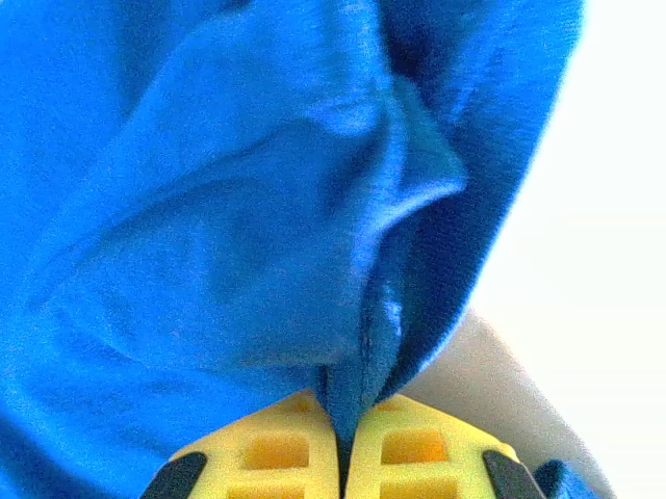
- which of the spot at pixel (316,97) and the spot at pixel (73,150) does the camera see from farther away
- The spot at pixel (73,150).
- What depth would a depth sensor at the camera report for the spot at pixel (659,293)? I need it in millimeters.
- The depth is 92 mm.
- Need depth of the spot at pixel (172,286) from the camera. I need it in millimeters.
- Maybe 106 mm.
- I'd like to know the distance between the spot at pixel (73,150) and the spot at pixel (319,319). I need it in millimeters.
- It comes to 89 mm.
- how far away is the spot at pixel (387,355) from the camera in this shot
I need it in millimeters.
- Approximately 85 mm.
- In three-dimensional space, how far apart are the spot at pixel (387,355) and the spot at pixel (172,286)? I need it in millimeters.
- Straight line: 59 mm.
- please estimate depth for the spot at pixel (319,319)
I need it in millimeters.
- About 91 mm from the camera.
